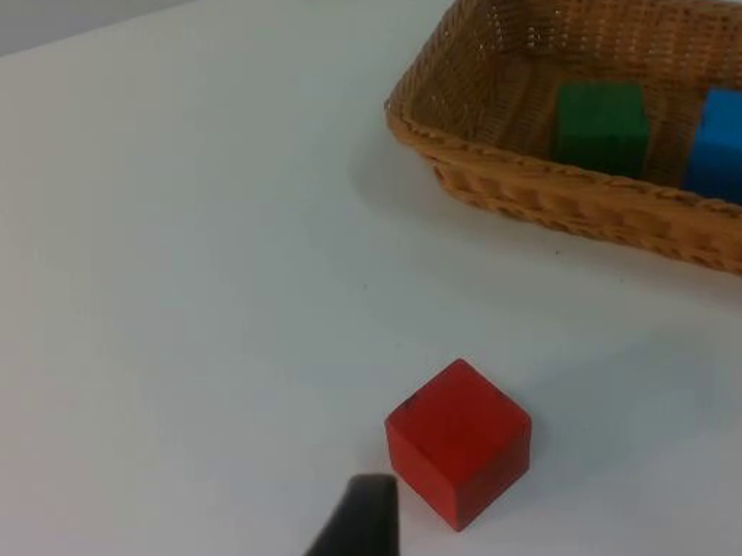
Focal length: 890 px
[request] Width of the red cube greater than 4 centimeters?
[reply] yes
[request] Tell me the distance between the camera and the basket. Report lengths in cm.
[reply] 49.9 centimeters
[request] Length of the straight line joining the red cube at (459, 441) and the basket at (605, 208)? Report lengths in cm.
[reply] 17.5 centimeters
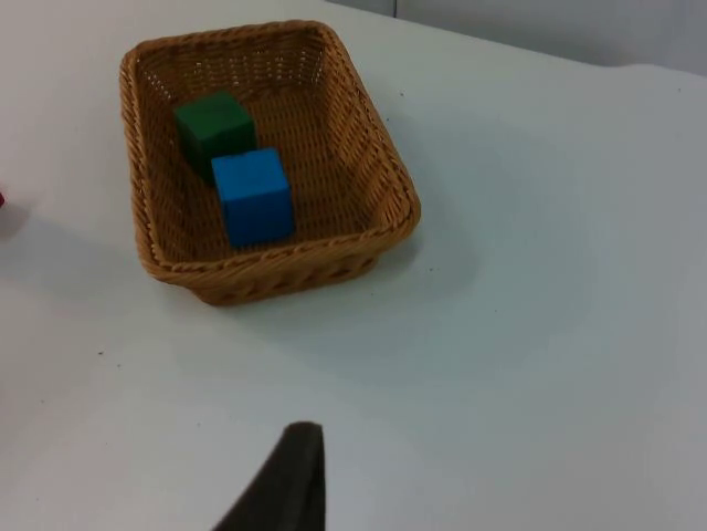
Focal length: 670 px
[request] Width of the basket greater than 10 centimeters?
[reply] yes
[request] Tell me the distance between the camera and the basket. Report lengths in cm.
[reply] 45.3 centimeters
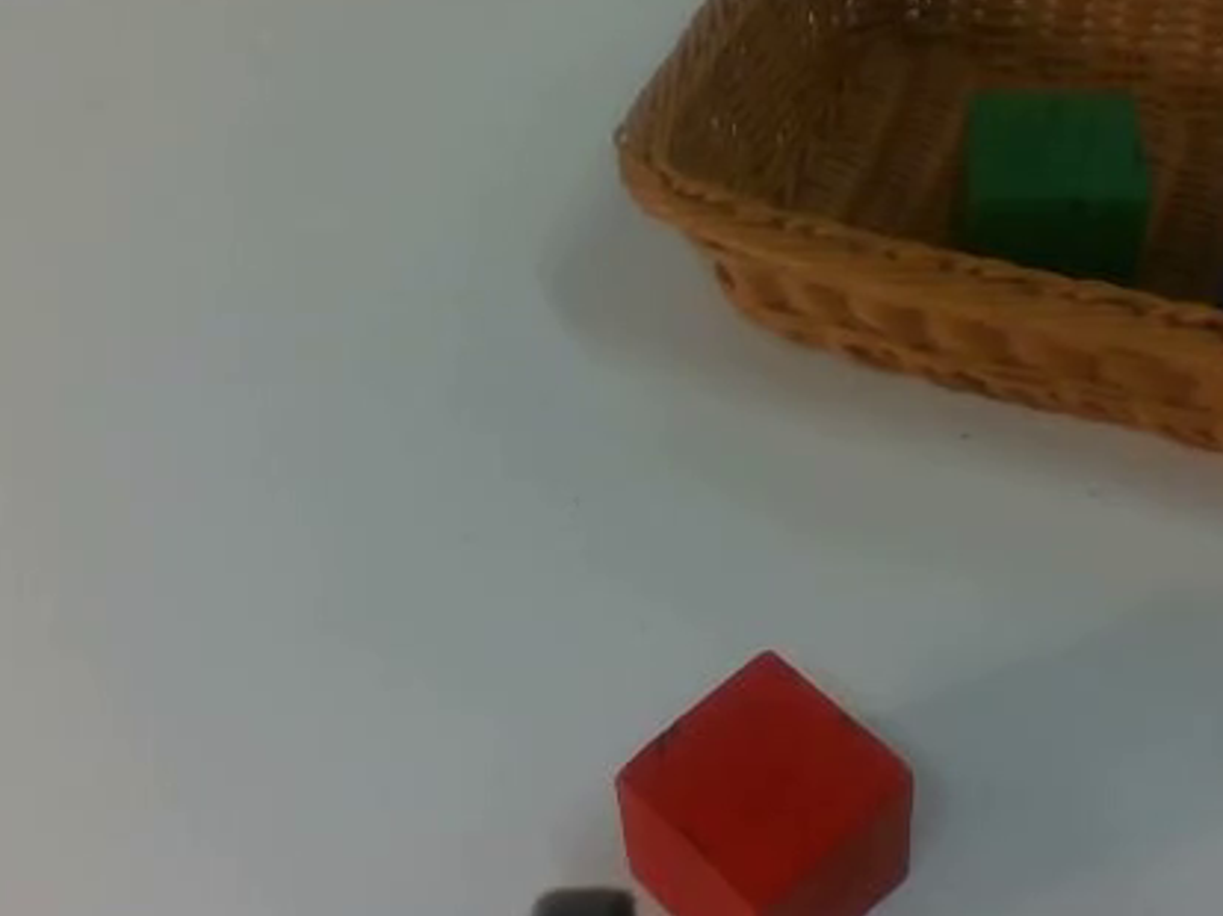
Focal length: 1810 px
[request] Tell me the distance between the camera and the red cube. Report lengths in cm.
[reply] 39.8 centimeters
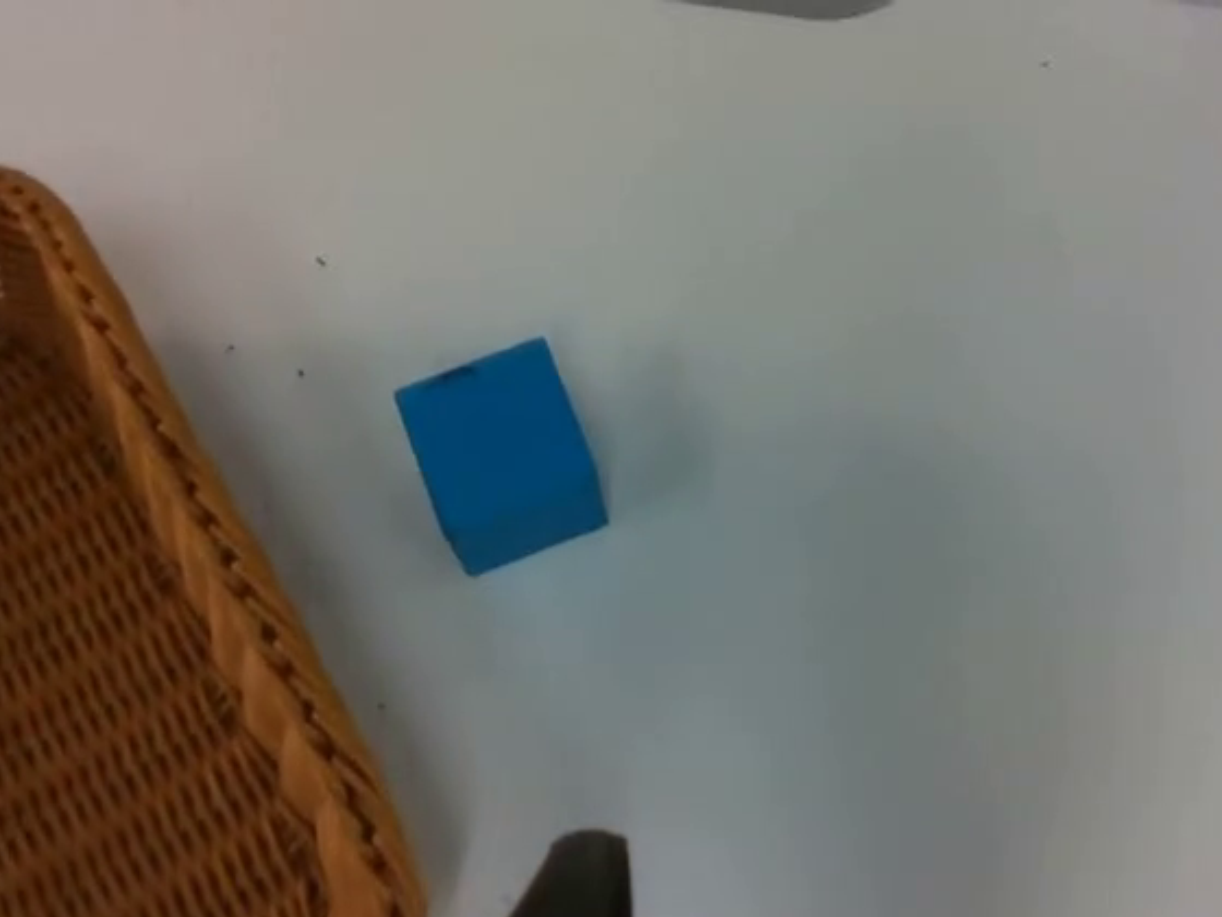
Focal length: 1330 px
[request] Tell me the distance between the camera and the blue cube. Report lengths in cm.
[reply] 39.9 centimeters
